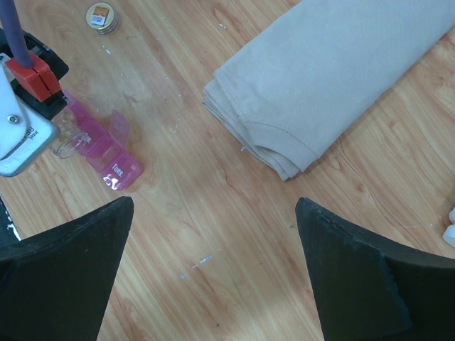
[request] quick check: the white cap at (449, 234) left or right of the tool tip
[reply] right
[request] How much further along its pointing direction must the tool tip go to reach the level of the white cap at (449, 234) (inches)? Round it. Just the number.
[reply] 2
